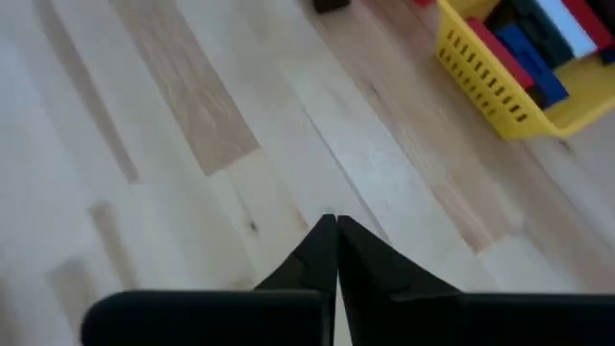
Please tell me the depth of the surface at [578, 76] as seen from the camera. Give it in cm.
About 23.4 cm
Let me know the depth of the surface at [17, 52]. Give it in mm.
About 256 mm
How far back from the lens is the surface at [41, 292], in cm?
About 21.7 cm
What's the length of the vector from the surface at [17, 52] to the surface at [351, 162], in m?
About 0.288 m
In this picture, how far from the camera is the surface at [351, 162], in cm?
About 22.9 cm
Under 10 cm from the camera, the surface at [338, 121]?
No
